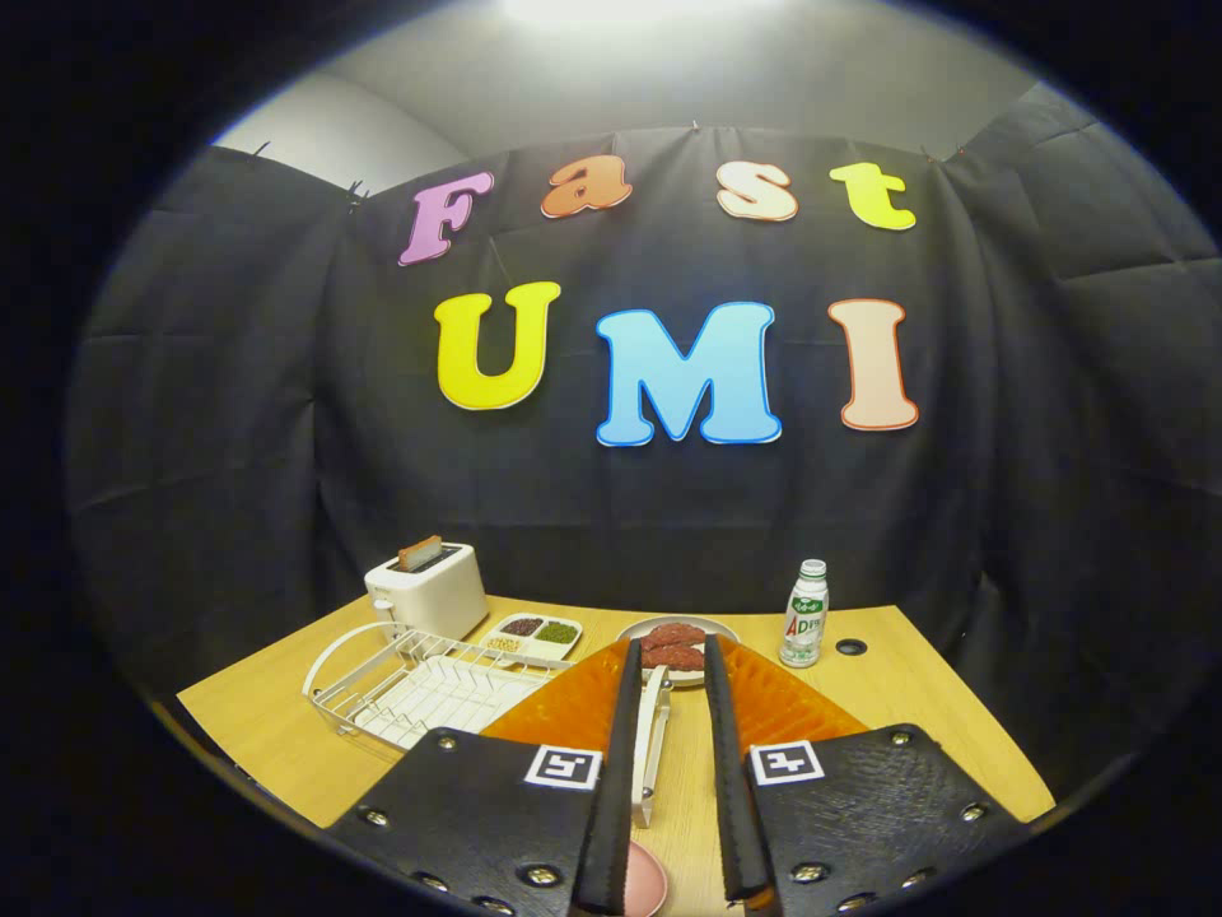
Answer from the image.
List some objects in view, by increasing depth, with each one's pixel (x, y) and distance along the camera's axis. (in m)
1. white dish rack: [420, 682], 0.449 m
2. white bottle: [807, 605], 0.515 m
3. brown meat patty: [680, 657], 0.560 m
4. white toaster: [443, 596], 0.565 m
5. divided food tray: [528, 645], 0.589 m
6. brown meat patty: [668, 634], 0.625 m
7. colorful letter cutout: [868, 189], 0.658 m
8. colorful letter cutout: [755, 191], 0.690 m
9. colorful letter cutout: [878, 401], 0.699 m
10. colorful letter cutout: [596, 181], 0.715 m
11. colorful letter cutout: [726, 355], 0.718 m
12. colorful letter cutout: [451, 204], 0.723 m
13. colorful letter cutout: [460, 380], 0.773 m

